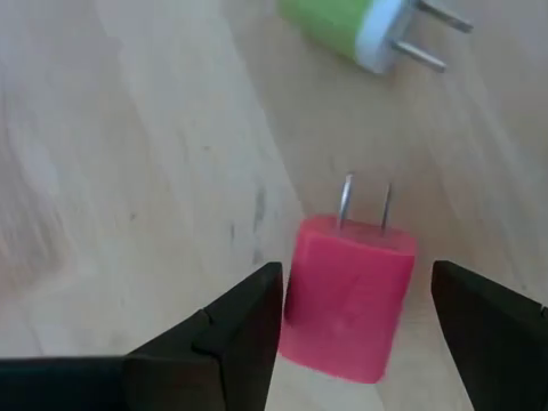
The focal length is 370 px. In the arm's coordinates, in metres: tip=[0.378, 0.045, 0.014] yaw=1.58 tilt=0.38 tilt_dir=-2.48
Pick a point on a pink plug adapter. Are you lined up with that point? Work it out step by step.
Pink plug adapter: at (349, 299)
Where the gripper would land: (355, 273)
Gap right in the picture ≈ 0.002 m
Gap up in the picture ≈ -0.002 m
Picture right, in the arm's axes = (cos(yaw), sin(yaw)) = (cos(1.58), sin(1.58)) = (-0.009, 1.000)
Picture up, in the arm's axes = (-sin(yaw), cos(yaw)) = (-1.000, -0.009)
Move = gap right * picture right + gap up * picture up = 0.002 * (-0.009, 1.000) + (-0.002) * (-1.000, -0.009) = (0.002, 0.002) m
New position = tip + move = (0.378, 0.045) + (0.002, 0.002) = (0.380, 0.047) m
Distance to move = sqrt(0.002^2 + 0.002^2) = 0.003 m
Lined up (within 0.02 m)? 0.003 < 0.02, so yes
